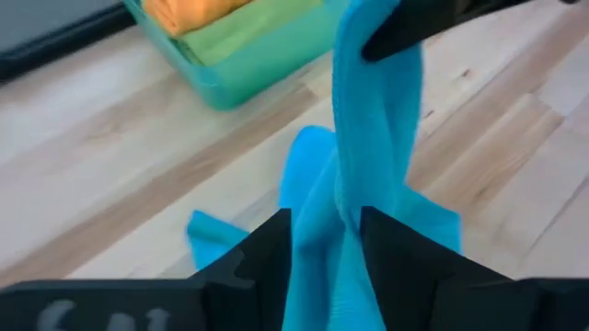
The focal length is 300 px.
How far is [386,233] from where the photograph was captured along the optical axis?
81 mm

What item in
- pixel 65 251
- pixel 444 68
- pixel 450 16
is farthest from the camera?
pixel 444 68

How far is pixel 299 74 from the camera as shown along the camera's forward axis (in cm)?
31.8

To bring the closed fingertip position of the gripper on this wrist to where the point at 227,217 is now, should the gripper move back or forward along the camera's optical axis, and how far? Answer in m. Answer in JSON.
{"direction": "forward", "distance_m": 0.134}

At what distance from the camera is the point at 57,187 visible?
0.252 meters

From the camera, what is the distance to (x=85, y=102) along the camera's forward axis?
0.966ft

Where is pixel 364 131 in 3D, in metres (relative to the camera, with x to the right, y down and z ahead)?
(0.027, -0.014, 0.117)

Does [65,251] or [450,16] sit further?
[65,251]

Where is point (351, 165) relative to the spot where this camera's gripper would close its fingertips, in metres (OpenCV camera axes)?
(0.010, -0.020, 0.004)

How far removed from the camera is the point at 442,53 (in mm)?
339

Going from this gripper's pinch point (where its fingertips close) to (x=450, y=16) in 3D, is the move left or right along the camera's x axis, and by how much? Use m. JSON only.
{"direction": "right", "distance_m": 0.044}

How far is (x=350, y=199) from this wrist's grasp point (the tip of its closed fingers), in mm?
14

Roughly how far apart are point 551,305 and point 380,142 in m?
0.093

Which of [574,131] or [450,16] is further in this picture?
[574,131]

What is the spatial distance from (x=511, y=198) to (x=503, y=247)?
48 millimetres

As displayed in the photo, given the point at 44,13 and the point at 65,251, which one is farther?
the point at 44,13

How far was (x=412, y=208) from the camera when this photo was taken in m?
0.245

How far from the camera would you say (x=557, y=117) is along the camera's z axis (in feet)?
0.984

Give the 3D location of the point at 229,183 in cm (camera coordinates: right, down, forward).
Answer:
(-5.8, 1.3, 25.8)

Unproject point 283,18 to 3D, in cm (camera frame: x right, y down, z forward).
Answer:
(-1.4, -15.5, 30.6)

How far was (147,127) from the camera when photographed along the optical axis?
28.2 cm

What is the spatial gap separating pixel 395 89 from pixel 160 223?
0.204m

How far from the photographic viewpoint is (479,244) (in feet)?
0.781

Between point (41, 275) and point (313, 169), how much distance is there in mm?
220

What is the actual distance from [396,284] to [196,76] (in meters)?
0.242

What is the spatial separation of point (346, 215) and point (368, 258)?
24 mm

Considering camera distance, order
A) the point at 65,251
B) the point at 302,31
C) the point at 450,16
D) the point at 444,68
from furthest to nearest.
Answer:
the point at 444,68
the point at 302,31
the point at 65,251
the point at 450,16
